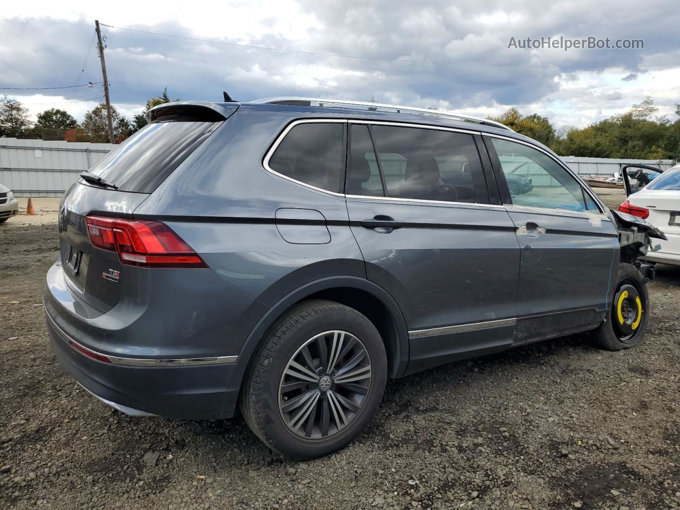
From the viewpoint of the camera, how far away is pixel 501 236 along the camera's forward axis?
3.20 metres

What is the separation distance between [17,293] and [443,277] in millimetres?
5089

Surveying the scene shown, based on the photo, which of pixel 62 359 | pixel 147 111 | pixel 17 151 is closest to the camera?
pixel 62 359

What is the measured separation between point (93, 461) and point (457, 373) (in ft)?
8.00

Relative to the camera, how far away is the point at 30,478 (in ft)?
7.95

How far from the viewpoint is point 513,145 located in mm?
3561

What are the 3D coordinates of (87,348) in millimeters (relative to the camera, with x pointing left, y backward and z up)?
(1134, -2297, -421)

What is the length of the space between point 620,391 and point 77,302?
343 cm

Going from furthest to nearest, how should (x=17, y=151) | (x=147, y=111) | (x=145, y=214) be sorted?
1. (x=17, y=151)
2. (x=147, y=111)
3. (x=145, y=214)

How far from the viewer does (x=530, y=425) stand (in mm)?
3006

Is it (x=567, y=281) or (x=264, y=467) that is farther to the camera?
(x=567, y=281)

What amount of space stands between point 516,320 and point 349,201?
1485mm

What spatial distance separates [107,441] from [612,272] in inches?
146

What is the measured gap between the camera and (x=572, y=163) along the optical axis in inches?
1592

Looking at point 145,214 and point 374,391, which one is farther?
point 374,391

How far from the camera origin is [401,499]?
234cm

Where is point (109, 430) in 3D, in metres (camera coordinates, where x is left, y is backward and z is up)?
(1.30, -2.88, -0.99)

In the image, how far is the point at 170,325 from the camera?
2.16 m

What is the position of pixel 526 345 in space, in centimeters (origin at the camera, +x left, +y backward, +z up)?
(-145, -399, -70)

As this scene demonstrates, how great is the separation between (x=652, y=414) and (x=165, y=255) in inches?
119

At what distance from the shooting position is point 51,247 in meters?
9.05

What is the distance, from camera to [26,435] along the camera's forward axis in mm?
2787

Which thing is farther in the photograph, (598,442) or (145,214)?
(598,442)
